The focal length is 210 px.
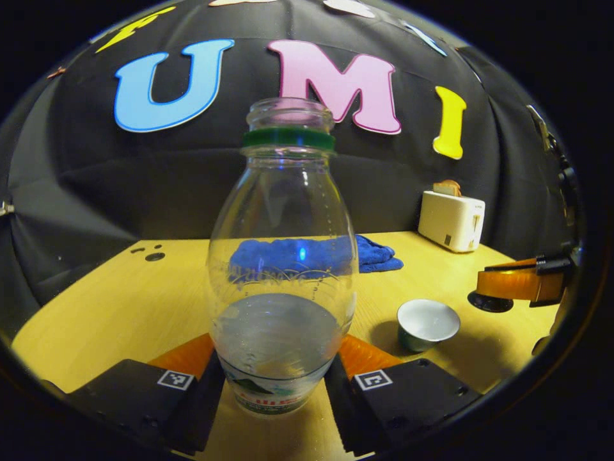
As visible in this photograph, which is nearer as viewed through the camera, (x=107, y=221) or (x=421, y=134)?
(x=107, y=221)

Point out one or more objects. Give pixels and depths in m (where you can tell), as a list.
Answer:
- lid (490, 301)
- teacup (426, 324): 0.209 m

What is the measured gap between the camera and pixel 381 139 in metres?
0.469

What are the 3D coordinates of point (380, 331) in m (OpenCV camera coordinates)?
(0.109, 0.155, 0.236)

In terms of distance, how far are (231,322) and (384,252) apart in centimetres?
40.6

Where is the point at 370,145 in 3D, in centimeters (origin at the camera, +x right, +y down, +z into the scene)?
(17.5, -24.9, 47.0)

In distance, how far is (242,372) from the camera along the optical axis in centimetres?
6.9

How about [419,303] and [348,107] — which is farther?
[348,107]

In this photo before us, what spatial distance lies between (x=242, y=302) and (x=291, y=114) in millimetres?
84

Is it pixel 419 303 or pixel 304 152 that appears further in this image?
pixel 419 303

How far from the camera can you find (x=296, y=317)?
2.76 inches

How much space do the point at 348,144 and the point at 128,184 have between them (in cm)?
56.5

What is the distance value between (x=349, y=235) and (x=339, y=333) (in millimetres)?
50

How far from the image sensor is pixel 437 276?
14.77 inches

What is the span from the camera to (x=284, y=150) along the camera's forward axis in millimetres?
68

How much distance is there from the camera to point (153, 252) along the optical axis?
0.389 m

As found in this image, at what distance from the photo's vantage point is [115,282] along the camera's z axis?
0.248 m

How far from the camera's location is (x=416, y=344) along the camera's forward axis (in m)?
0.171
